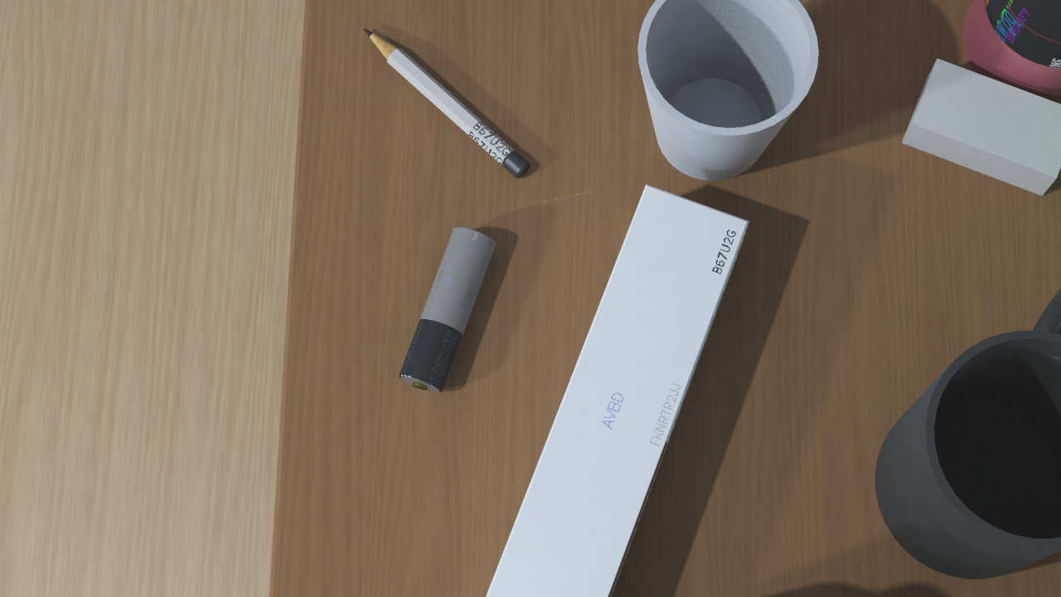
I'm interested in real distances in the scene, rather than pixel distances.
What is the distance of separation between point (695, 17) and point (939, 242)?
0.452 ft

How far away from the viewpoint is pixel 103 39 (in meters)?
1.654

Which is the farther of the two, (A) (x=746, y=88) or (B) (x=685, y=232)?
(A) (x=746, y=88)

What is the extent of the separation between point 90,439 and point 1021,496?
3.434 feet

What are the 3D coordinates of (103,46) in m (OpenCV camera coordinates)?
(-0.401, -0.237, 1.652)

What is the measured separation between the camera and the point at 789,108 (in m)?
0.648

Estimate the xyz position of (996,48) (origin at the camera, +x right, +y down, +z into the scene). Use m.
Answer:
(0.187, -0.100, 0.706)

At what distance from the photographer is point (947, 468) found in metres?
0.691

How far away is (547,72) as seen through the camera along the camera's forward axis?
2.433 feet

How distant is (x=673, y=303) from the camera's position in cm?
67.8

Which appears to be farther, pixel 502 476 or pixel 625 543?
pixel 502 476

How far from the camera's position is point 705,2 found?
0.679 metres

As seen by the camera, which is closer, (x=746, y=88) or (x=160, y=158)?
(x=746, y=88)

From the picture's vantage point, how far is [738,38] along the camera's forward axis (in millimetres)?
702

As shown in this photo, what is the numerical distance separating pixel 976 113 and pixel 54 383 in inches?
41.88

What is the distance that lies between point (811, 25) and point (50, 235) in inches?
43.12

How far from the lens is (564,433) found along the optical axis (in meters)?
0.666
